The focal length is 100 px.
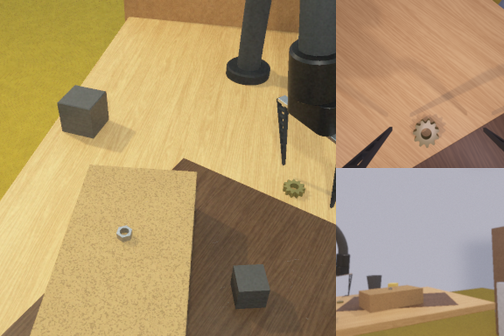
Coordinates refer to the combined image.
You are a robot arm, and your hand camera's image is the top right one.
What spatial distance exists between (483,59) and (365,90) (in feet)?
0.55

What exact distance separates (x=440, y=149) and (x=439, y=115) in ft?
0.14

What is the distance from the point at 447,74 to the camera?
0.14 m

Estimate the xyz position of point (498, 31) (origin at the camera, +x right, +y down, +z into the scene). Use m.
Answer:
(0.116, -0.078, 0.140)

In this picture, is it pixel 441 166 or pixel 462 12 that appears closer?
pixel 441 166

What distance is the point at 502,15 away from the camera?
0.14 metres

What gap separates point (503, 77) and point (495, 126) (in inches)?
2.67

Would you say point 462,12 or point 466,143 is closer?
point 466,143

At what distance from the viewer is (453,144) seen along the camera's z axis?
12.7 centimetres

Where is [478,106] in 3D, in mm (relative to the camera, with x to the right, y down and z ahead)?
(79, 31, 131)

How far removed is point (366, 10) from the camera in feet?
0.51

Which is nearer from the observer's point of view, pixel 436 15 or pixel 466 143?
pixel 466 143

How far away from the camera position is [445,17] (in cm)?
14.7

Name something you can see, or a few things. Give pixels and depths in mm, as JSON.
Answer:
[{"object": "gear", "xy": [428, 138], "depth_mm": 123}]

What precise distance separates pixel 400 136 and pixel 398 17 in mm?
164

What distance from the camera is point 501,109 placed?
0.420ft

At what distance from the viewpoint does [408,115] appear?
5.32 inches

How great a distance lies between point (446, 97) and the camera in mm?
135
